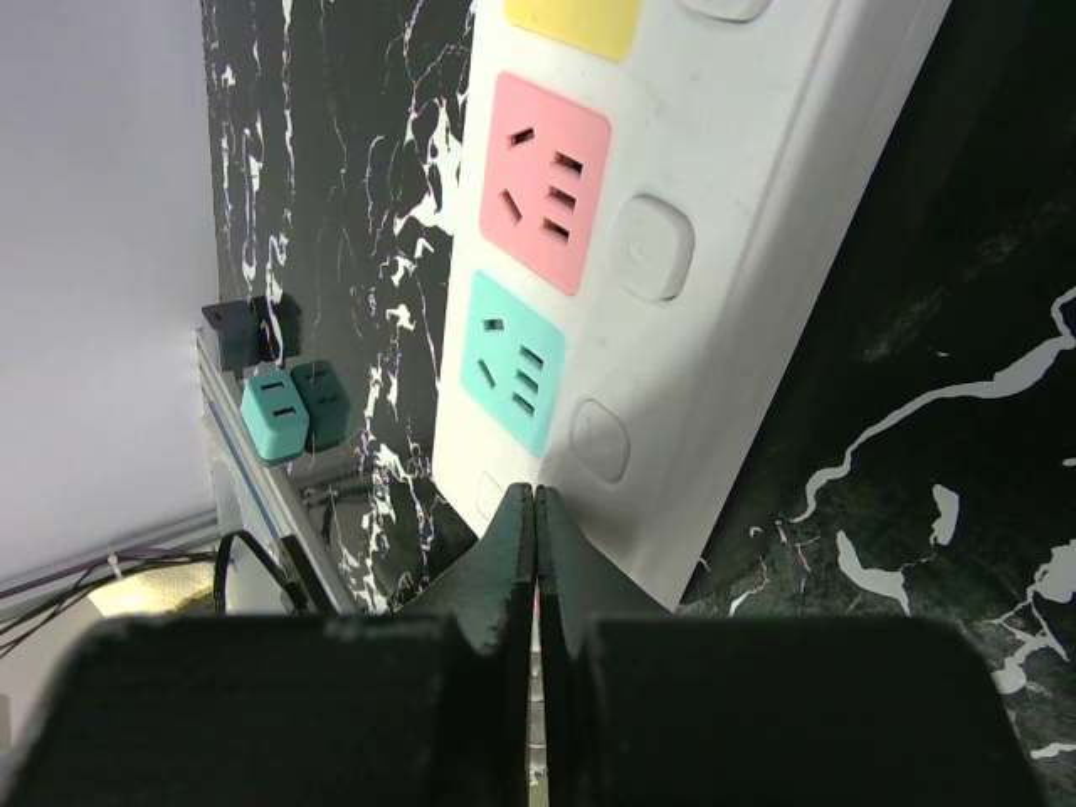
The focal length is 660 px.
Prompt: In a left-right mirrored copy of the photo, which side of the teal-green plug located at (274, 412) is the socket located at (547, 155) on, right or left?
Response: left

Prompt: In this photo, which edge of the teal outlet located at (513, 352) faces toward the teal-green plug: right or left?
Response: left

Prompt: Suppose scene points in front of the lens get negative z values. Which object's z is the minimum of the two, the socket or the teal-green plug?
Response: the teal-green plug

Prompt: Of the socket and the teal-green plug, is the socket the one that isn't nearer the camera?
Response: no

